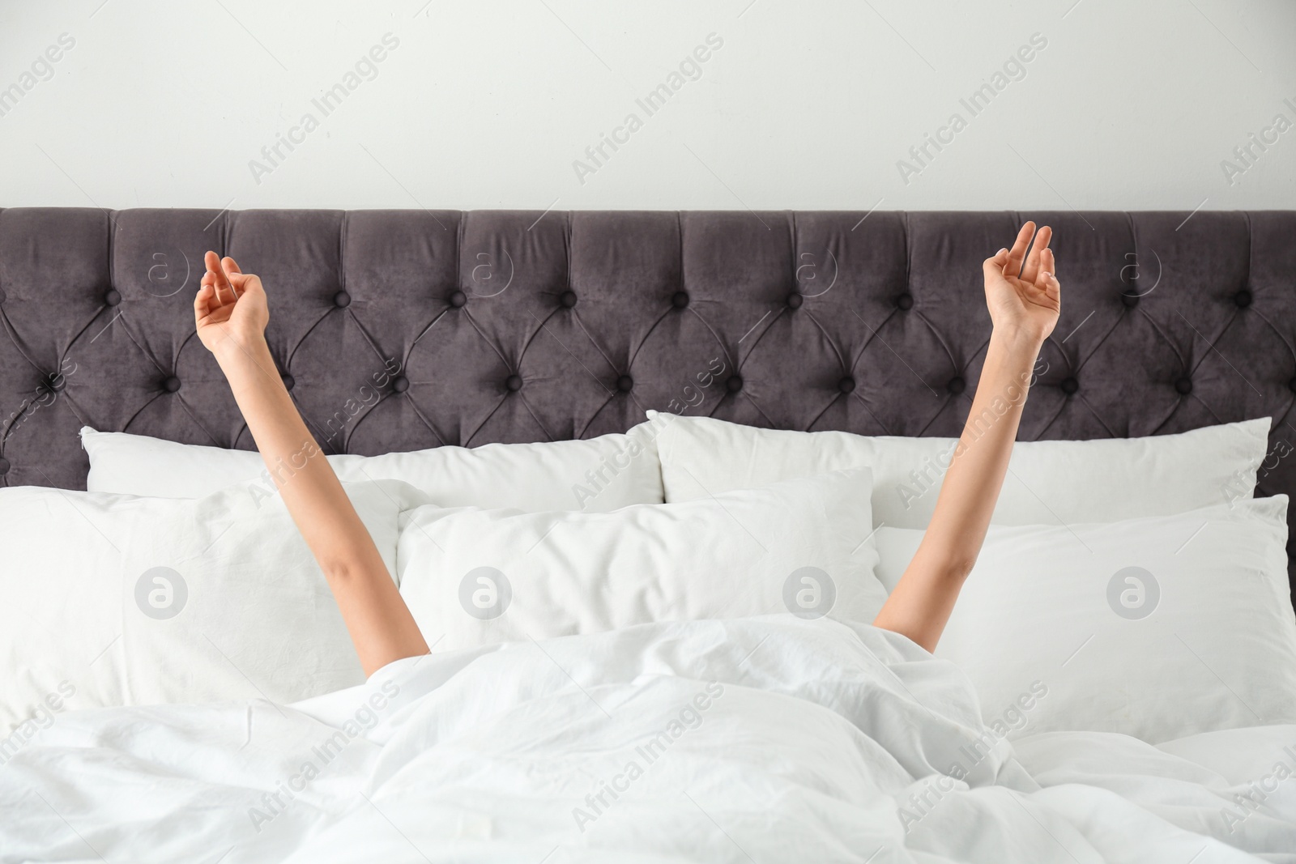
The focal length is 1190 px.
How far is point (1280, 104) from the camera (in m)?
1.605
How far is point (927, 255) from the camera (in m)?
1.495
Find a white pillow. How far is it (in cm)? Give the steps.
Position in the image: (1027, 479)
Opposite edges: (658, 453), (1255, 479)
Size in the image = √((1255 − 658)² + (479 − 453)²) = 598 px
True size ≈ 70.0 cm
Distance = focal length × true size / size in the image = 1190 × 70.0 / 598 = 139.3 cm
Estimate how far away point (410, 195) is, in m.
1.584
